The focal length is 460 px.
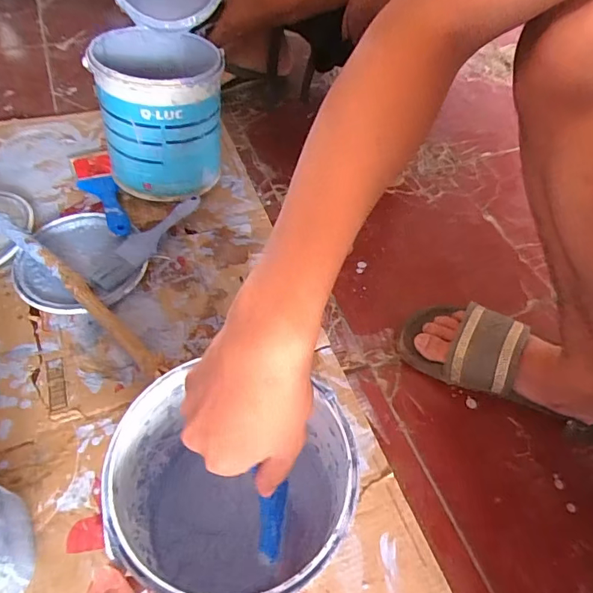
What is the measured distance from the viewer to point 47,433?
1.687 ft

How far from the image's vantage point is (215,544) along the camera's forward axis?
44.7 cm

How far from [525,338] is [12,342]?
63.9cm

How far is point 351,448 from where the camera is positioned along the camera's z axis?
34.9 cm

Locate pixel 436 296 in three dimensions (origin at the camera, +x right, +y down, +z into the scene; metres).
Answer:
(0.209, 0.000, 0.683)

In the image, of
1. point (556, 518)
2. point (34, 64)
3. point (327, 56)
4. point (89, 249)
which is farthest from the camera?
point (34, 64)

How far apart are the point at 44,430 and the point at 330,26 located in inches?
29.44

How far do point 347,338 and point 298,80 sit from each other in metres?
0.630

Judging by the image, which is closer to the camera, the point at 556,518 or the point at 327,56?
the point at 556,518

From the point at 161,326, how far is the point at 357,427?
11.12 inches

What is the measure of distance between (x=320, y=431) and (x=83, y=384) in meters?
0.306

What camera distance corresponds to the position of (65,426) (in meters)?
0.519

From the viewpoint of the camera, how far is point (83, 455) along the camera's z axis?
0.502 metres

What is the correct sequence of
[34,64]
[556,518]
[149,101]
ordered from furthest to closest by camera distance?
[34,64] → [149,101] → [556,518]

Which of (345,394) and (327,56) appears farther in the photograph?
(327,56)

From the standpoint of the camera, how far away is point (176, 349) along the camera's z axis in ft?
1.947

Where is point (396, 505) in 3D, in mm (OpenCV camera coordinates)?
(107, 223, 492)

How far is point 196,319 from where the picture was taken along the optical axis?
2.026 ft

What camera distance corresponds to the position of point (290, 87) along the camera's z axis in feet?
3.231

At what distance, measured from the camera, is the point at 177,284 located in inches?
25.74

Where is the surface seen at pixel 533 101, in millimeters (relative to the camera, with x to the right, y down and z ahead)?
(149, -123, 290)

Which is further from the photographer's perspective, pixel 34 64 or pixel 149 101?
pixel 34 64

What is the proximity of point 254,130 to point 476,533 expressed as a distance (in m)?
0.752
